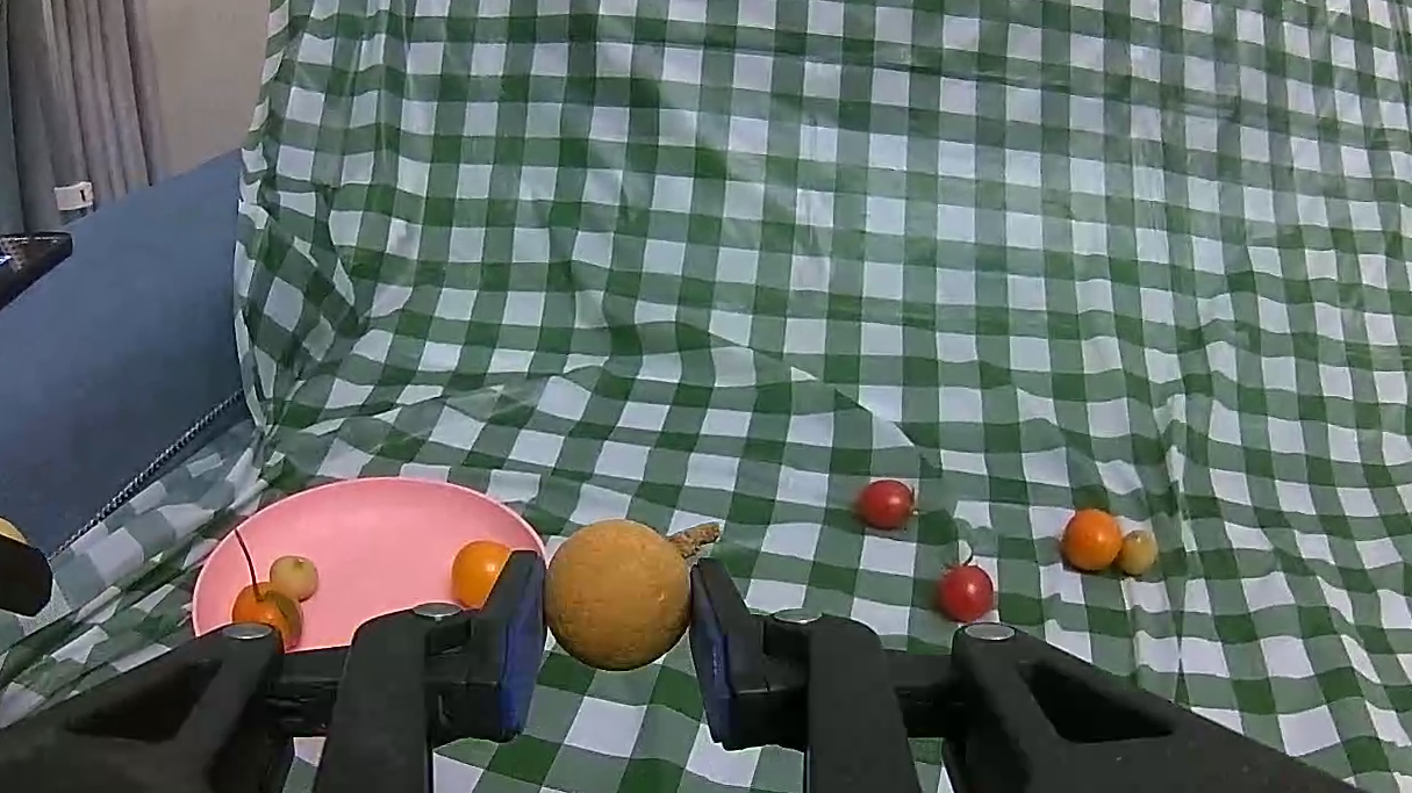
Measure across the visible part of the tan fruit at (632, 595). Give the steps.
Actual span ~ 2.4 cm
Endpoints: (629, 670), (635, 521)
Span in the image = sqrt((635 - 629)**2 + (670 - 521)**2) = 149 px
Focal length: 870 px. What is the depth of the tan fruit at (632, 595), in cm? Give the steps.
Depth = focal length * actual span / span in the image = 870 * 2.4 / 149 = 14.0 cm
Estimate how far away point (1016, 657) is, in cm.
8.4
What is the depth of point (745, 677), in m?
0.10
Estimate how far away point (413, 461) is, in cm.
58.6
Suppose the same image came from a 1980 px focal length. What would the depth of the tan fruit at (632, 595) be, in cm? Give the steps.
Depth = focal length * actual span / span in the image = 1980 * 2.4 / 149 = 31.9 cm
